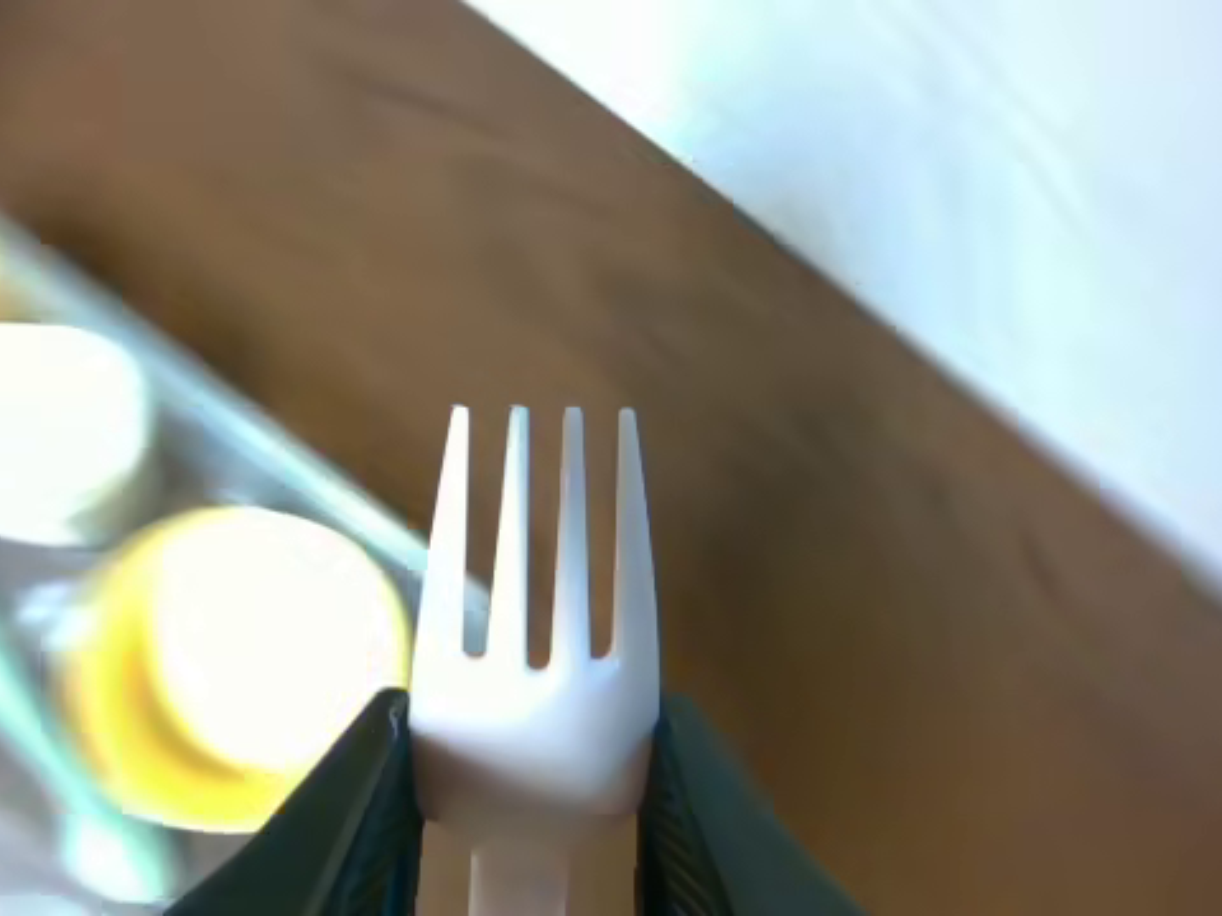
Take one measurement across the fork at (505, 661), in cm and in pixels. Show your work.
True span: about 2.5 cm
Endpoints: (413, 661), (658, 661)
Span in pixels = 658 - 413 = 245 px
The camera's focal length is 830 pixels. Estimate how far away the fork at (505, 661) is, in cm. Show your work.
Distance = focal length * true span / span in pixels = 830 * 2.5 / 245 = 8.5 cm
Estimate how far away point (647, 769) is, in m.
0.083
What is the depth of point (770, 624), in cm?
44.8
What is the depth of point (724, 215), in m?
0.520
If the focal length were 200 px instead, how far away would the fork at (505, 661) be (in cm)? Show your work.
Distance = focal length * true span / span in pixels = 200 * 2.5 / 245 = 2.0 cm
